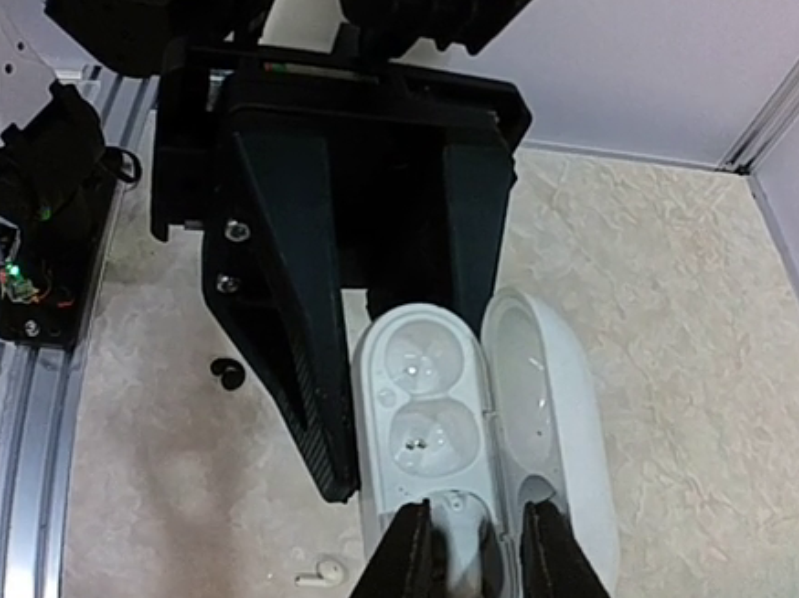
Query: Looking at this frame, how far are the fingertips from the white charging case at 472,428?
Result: Close to 1.8 centimeters.
